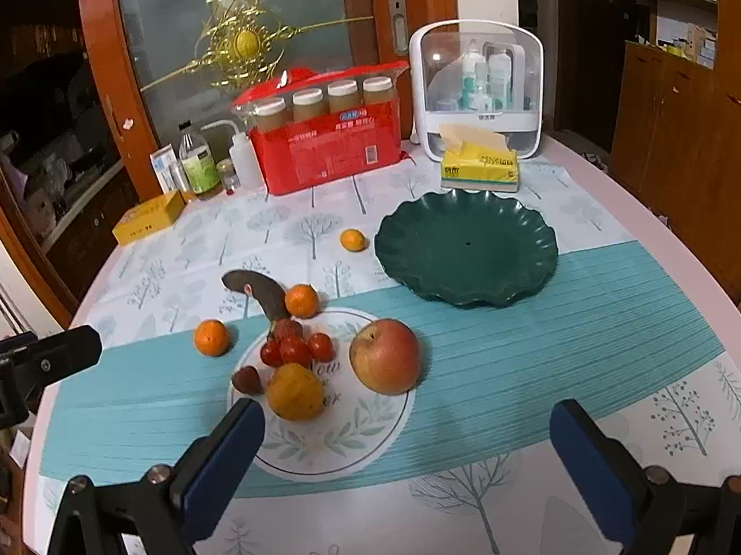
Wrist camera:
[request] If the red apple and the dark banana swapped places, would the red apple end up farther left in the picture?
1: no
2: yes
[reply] 2: yes
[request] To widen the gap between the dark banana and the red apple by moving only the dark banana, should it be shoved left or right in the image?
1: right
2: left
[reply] 2: left
